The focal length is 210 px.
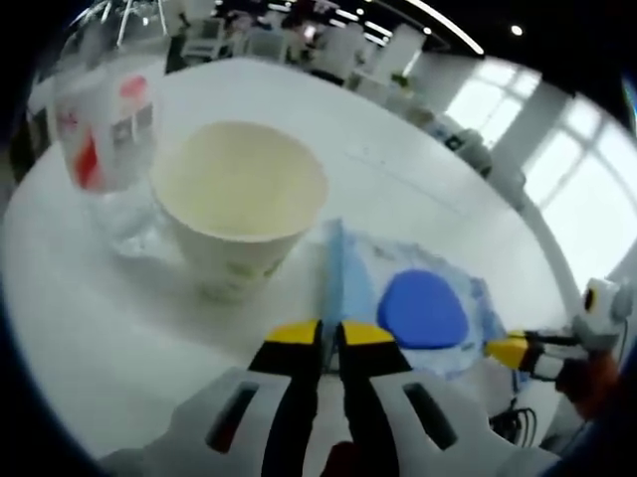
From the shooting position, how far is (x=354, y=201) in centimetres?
22.3

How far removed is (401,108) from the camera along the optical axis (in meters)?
2.297

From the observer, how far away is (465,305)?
0.181m

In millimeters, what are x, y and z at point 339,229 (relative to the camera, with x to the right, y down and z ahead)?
(11, -4, 181)

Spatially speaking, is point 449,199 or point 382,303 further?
point 449,199

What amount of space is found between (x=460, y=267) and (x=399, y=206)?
0.118 meters

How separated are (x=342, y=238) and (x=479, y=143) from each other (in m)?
2.293

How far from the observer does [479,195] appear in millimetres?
566

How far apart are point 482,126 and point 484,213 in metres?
3.223

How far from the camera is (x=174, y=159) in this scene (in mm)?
65

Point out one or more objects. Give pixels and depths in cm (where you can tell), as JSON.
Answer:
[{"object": "cream paper cup", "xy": [239, 200]}, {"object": "clear water bottle", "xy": [99, 139]}, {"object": "flat pale-blue wipes pack", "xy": [417, 307], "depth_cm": 14.9}, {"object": "white round table", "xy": [89, 328]}]

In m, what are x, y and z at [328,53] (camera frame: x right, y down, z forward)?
(0.022, -1.871, 1.603)

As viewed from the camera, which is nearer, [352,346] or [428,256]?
[352,346]

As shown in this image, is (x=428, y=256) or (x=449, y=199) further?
(x=449, y=199)

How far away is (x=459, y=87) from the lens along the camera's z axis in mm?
2775

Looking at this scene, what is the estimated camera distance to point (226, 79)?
1.122 feet

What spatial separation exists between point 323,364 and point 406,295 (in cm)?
8.2

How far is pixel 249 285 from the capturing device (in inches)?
3.65
